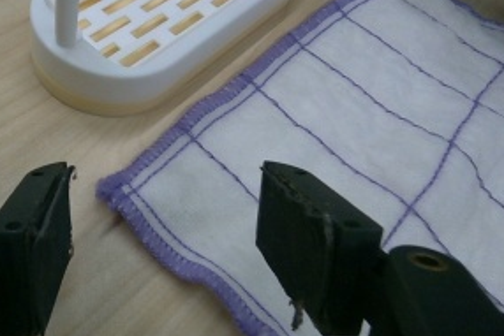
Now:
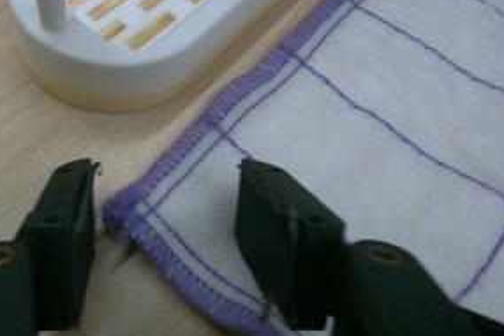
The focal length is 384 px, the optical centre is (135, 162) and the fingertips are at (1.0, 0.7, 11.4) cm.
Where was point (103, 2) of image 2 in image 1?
[102, 28]
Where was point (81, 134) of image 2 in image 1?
[79, 131]
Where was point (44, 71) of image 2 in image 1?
[53, 77]
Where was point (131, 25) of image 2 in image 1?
[124, 48]
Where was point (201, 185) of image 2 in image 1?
[174, 175]
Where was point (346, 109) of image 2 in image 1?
[289, 126]
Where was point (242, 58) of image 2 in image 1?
[211, 81]
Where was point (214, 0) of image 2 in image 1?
[191, 34]
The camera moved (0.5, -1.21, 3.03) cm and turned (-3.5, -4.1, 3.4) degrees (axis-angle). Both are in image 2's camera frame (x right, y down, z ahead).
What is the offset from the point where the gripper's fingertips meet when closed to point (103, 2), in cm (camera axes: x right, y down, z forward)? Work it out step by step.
Match in image 1: (102, 28)
Lens distortion: small
Corrected for the turn = (102, 28) rotated by (3.5, 4.1, -3.4) degrees = (120, 3)
Parallax in x = 120 - 103 = 17 px
Pixels from centre = 120 - 135 = -15 px
Depth = (focal length × move right - pixels from centre × move ahead) / parallax = (384 × 0.5 - (-15) × 3.03) / 17 = (192 - (-45.45)) / 17 = 237.45 / 17 = 14.0 cm
Right of the camera = (x - centre x) × depth / focal length = (103 - 135) × 14.0 / 384 = -1.2 cm
Down from the camera = (y - centre y) × depth / focal length = (2 - 162) × 14.0 / 384 = -5.8 cm
Offset = (right, down, depth) - fingertips = (-1.2, -5.8, 14.0) - (1.0, 0.7, 11.4) = (-2.2, -6.5, 2.6) cm
Would closing now pinch that exact spot? no
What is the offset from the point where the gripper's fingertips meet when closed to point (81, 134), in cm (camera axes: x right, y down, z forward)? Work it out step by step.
Match in image 1: (79, 131)
Lens distortion: small
Corrected for the turn = (79, 131) rotated by (3.5, 4.1, -3.4) degrees = (104, 110)
Parallax in y = 110 - 134 = -24 px
Pixels from centre = 110 - 162 = -52 px
Depth = (focal length × move down - pixels from centre × move ahead) / parallax = (384 × (-1.21) - (-52) × 3.03) / (-24) = (-464.64 - (-157.56)) / (-24) = -307.08 / (-24) = 12.8 cm
Right of the camera = (x - centre x) × depth / focal length = (81 - 135) × 12.8 / 384 = -1.8 cm
Down from the camera = (y - centre y) × depth / focal length = (134 - 162) × 12.8 / 384 = -0.9 cm
Offset = (right, down, depth) - fingertips = (-1.8, -0.9, 12.8) - (1.0, 0.7, 11.4) = (-2.8, -1.6, 1.4) cm
Would closing now pinch that exact spot? no
